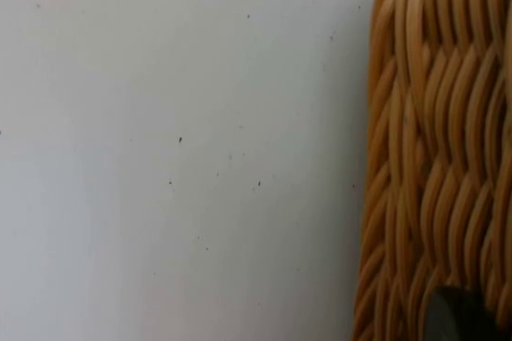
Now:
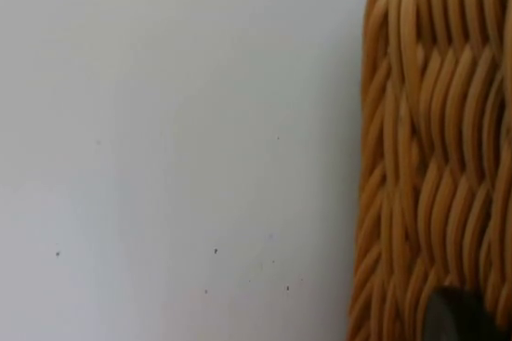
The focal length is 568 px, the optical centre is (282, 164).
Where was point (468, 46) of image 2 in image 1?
moved
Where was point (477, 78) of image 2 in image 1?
moved
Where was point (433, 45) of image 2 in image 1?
moved
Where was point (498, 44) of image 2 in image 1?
moved
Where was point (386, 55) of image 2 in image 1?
moved
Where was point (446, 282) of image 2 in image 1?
moved
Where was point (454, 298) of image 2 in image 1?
on the gripper
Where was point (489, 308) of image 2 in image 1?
on the gripper
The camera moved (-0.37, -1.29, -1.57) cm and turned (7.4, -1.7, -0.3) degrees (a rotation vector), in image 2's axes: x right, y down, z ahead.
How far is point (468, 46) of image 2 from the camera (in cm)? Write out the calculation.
Match in image 1: it moved, so can't triangulate
Depth by eye ≈ 12.0 cm
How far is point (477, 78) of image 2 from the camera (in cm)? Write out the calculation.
Match in image 1: it moved, so can't triangulate
Depth by eye ≈ 11.7 cm
